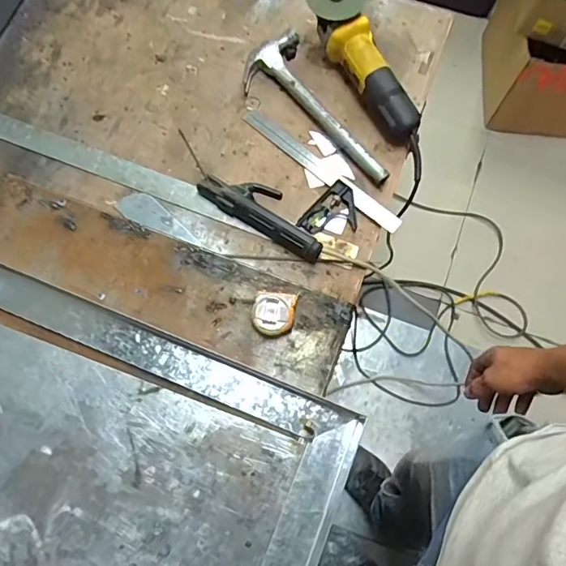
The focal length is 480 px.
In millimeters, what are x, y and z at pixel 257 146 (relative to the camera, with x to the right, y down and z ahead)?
(-41, -218, 765)

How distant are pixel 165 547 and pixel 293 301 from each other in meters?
0.343

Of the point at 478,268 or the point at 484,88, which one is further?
the point at 484,88

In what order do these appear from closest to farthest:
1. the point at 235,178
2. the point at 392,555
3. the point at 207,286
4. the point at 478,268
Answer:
the point at 207,286, the point at 235,178, the point at 392,555, the point at 478,268

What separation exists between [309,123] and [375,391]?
2.623 feet

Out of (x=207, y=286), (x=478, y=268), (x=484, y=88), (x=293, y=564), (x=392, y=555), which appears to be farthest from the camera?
(x=484, y=88)

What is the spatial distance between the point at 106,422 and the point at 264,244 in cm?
32.6

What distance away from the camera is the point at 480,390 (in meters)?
0.632

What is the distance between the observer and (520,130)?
5.131 ft

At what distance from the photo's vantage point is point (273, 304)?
643mm

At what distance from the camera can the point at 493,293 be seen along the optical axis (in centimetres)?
140.0

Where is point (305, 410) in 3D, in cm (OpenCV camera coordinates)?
(2.9, 16.7, 62.9)

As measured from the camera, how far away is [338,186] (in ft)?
2.421

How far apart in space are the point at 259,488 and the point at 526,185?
4.621ft

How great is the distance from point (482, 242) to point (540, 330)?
0.303m

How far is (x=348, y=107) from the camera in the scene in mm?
790

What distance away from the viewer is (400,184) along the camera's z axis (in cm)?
149.0

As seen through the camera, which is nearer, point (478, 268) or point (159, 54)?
point (159, 54)

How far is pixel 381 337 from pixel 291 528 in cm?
81.5

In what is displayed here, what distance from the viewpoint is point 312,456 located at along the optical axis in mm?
615

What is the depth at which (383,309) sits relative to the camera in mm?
1375

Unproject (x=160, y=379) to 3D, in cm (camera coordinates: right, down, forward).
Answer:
(-16.4, 12.8, 64.1)

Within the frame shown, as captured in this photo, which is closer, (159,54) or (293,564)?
(293,564)
